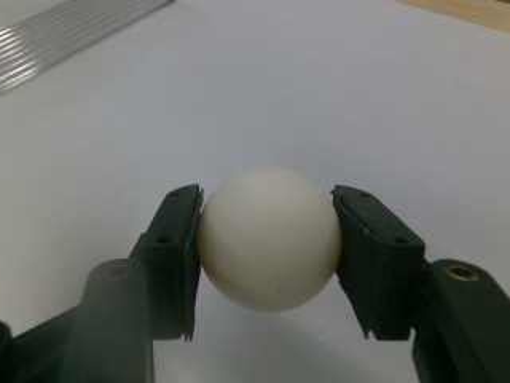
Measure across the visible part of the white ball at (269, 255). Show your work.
True size: about 3.5 cm
Endpoints: (269, 168), (269, 310)
Apparent size = 310 - 168 = 142 px
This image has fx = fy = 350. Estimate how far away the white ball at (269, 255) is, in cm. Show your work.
Distance = focal length * true size / apparent size = 350 * 3.5 / 142 = 8.6 cm
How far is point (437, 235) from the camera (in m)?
0.17
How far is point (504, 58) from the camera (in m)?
0.25
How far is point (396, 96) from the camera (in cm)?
23.6
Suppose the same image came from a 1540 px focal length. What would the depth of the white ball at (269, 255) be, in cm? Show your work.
Distance = focal length * true size / apparent size = 1540 * 3.5 / 142 = 38.0 cm
